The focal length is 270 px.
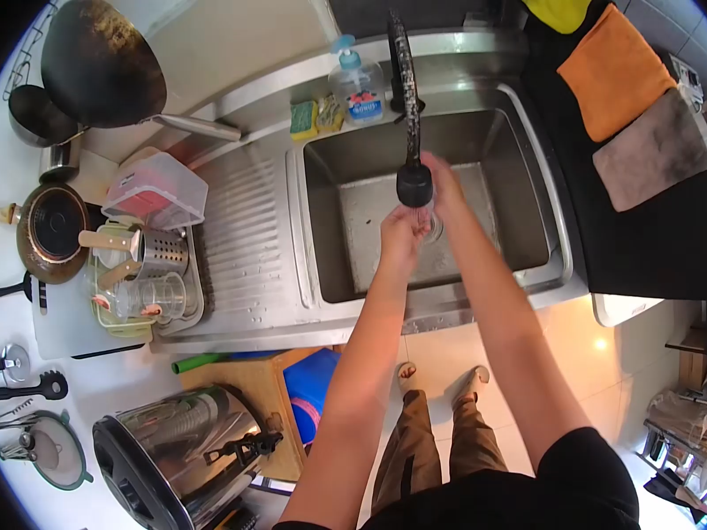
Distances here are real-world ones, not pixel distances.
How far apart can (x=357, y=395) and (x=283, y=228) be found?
319 mm

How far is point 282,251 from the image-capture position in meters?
0.48

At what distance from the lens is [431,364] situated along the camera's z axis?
123.9 cm

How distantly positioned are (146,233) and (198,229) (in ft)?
0.48

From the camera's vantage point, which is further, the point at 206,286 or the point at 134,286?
the point at 206,286

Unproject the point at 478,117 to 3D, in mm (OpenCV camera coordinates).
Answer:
(269, -329, 490)

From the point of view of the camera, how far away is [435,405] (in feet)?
3.46

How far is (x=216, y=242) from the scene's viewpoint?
20.69 inches

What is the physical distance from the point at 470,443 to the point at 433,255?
1.832 feet

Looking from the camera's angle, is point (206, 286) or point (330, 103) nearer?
point (330, 103)

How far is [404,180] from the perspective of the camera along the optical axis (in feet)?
1.05

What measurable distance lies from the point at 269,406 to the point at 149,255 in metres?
0.38

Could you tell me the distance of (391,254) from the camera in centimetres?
36.0

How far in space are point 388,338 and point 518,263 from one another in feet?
1.24

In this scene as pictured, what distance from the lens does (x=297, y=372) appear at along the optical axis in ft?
2.08

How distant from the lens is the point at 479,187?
634mm

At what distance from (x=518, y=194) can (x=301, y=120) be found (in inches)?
17.39

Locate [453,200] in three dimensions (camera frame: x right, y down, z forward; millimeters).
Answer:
(140, -91, 358)

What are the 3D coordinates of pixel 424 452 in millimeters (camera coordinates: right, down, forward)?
(181, 502, 585)

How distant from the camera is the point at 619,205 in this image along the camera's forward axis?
227 millimetres
